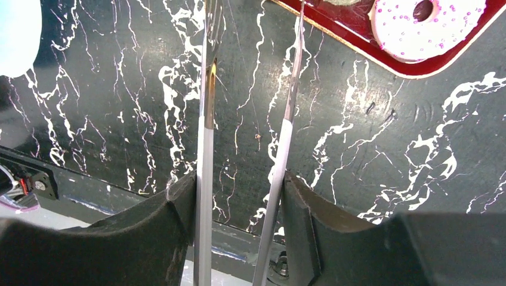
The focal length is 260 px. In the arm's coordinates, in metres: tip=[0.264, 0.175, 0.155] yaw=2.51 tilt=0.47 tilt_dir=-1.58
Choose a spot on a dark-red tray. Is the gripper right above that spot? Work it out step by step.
Dark-red tray: pixel (343, 21)
Spot straight below the gripper: (282, 99)
Offset right in the image: about 0.049 m
Offset up in the image: about 0.075 m
Image right, in the arm's axes = (cos(yaw), sin(yaw)) = (cos(2.51), sin(2.51)) = (-0.807, 0.590)
Image up, in the arm's axes = (-sin(yaw), cos(yaw)) = (-0.590, -0.807)
Move = offset right * image right + offset up * image up = 0.049 * (-0.807, 0.590) + 0.075 * (-0.590, -0.807) = (-0.084, -0.032) m
Target = tip + move = (0.264, 0.175) + (-0.084, -0.032) = (0.180, 0.143) m
Distance to move = sqrt((-0.084)^2 + (-0.032)^2) = 0.090 m
Lined up (within 0.02 m)? 0.090 >= 0.02, so no
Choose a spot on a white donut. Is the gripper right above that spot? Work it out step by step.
White donut: pixel (413, 40)
Spot straight below the gripper: (282, 99)
Offset right in the image: about 0.097 m
Offset up in the image: about 0.065 m
Image right, in the arm's axes = (cos(yaw), sin(yaw)) = (cos(2.51), sin(2.51)) = (-0.807, 0.590)
Image up, in the arm's axes = (-sin(yaw), cos(yaw)) = (-0.590, -0.807)
Move = offset right * image right + offset up * image up = 0.097 * (-0.807, 0.590) + 0.065 * (-0.590, -0.807) = (-0.117, 0.005) m
Target = tip + move = (0.264, 0.175) + (-0.117, 0.005) = (0.147, 0.180) m
Distance to move = sqrt((-0.117)^2 + 0.005^2) = 0.117 m
Lined up (within 0.02 m)? 0.117 >= 0.02, so no
